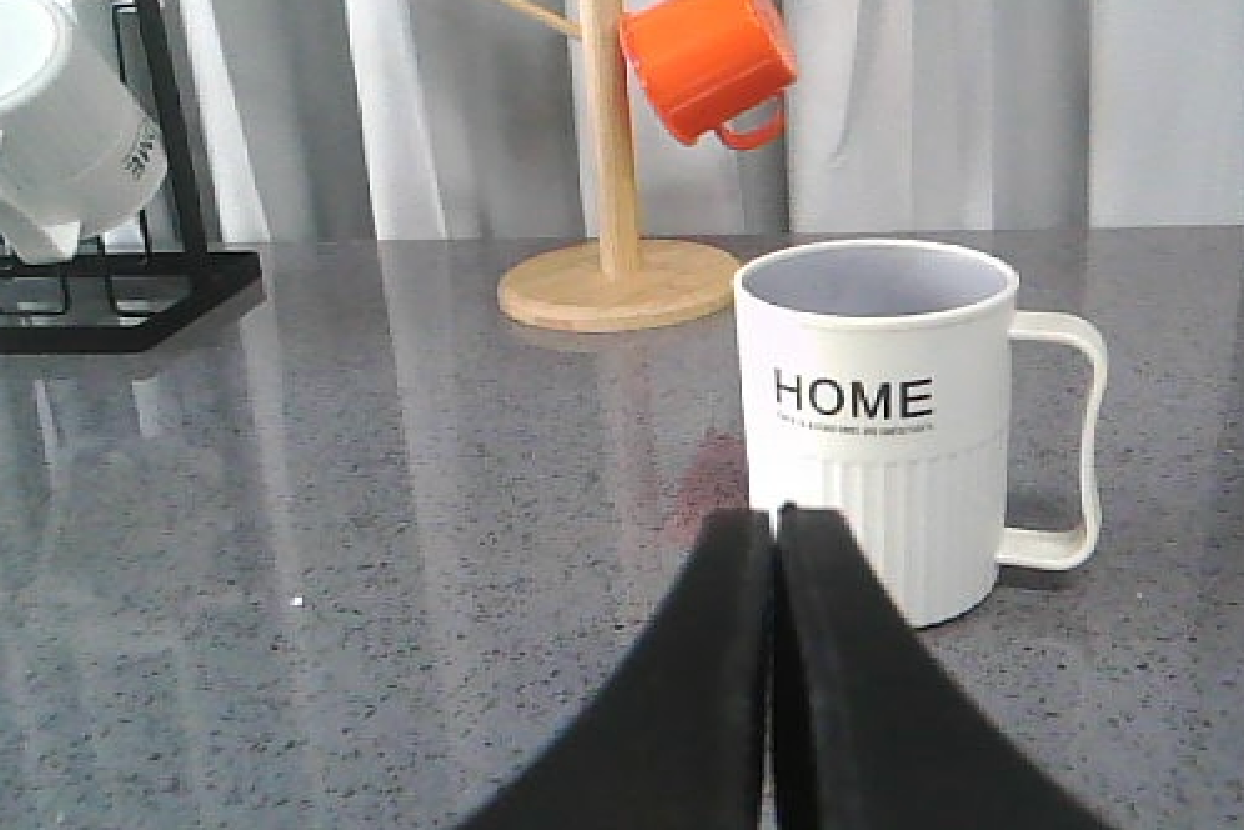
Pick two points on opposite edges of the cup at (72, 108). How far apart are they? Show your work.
True span ≈ 11.1 cm
Edge pixels: (72, 23), (72, 253)
Span in pixels = 253 - 23 = 230 px
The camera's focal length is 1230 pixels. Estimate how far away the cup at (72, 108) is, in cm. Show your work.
Depth = focal length * true span / span in pixels = 1230 * 11.1 / 230 = 59.4 cm
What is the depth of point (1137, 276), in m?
0.665
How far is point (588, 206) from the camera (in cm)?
80.1
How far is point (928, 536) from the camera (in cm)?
34.6
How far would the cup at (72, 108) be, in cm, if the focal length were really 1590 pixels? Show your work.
Depth = focal length * true span / span in pixels = 1590 * 11.1 / 230 = 76.7 cm
